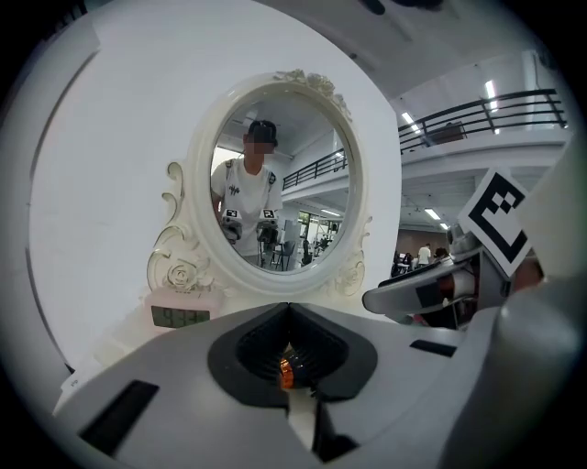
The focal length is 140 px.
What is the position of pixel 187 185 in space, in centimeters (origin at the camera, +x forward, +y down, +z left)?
(23.1, -9.9, 20.6)

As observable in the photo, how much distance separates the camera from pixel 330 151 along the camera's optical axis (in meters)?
0.432

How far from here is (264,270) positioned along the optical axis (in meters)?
0.338

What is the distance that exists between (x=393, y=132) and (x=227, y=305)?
3.840 ft

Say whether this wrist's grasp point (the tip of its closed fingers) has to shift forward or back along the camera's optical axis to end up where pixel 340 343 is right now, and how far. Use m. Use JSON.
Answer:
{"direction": "back", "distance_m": 0.058}

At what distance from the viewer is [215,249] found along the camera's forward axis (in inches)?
10.50

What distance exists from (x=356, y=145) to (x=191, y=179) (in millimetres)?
517

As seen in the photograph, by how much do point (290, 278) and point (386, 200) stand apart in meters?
0.567

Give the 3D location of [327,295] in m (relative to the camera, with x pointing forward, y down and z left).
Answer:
(0.439, 0.206, -0.127)

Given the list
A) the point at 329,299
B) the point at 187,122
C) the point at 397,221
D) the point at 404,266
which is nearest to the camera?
the point at 187,122

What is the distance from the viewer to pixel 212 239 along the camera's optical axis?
0.262 m

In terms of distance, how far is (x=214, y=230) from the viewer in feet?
0.863

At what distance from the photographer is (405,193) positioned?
115.53 inches

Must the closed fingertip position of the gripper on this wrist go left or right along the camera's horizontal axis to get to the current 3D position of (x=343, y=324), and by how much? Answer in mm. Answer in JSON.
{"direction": "right", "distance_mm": 21}

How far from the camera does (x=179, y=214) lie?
9.32 inches

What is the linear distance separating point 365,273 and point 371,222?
210 millimetres

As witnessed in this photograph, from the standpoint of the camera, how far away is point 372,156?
1.577ft

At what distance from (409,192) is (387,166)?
138.58 inches

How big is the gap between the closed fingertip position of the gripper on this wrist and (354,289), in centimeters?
46.6

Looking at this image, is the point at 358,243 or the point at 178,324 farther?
the point at 358,243

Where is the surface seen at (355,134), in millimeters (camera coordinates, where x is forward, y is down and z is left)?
(404, -363, -233)

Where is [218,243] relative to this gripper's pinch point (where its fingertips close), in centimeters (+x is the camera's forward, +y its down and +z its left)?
(15.8, -3.6, 15.7)

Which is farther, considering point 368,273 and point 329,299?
point 368,273

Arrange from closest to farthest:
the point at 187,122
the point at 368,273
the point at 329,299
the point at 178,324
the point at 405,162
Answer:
the point at 178,324
the point at 187,122
the point at 329,299
the point at 368,273
the point at 405,162

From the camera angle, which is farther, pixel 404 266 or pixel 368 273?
pixel 404 266

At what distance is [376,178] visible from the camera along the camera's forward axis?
500 mm

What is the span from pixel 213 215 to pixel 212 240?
0.052 m
